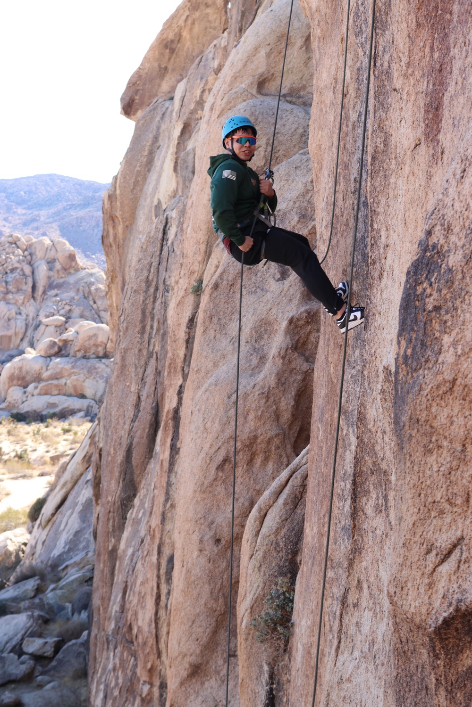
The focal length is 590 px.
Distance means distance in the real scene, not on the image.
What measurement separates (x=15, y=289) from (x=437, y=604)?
168ft

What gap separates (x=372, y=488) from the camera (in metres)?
3.72

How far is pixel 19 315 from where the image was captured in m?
48.9

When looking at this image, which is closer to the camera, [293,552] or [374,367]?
[374,367]

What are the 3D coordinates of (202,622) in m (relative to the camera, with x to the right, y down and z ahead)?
(-0.38, 3.08, 6.75)

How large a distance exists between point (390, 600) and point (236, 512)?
3.70 metres

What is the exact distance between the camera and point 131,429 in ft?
35.6

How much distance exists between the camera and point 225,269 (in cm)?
802

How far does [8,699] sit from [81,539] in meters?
5.43

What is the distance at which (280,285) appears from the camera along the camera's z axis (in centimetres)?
739

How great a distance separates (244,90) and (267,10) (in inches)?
87.0

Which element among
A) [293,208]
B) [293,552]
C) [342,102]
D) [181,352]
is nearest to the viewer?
[342,102]

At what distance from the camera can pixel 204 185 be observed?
9141 millimetres

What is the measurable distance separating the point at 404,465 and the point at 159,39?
19445 millimetres

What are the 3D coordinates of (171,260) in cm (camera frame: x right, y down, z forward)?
(-125, -178, 1134)

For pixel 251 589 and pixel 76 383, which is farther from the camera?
pixel 76 383

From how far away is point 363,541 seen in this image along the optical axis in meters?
3.78

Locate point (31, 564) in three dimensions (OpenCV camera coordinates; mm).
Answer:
(-5737, 5922, 16578)

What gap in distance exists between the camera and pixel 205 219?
8.84 m

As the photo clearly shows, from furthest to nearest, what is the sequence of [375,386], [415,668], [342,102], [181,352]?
[181,352] → [342,102] → [375,386] → [415,668]

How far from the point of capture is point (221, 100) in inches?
380

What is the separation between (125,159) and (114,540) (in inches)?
464

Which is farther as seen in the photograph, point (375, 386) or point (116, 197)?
point (116, 197)
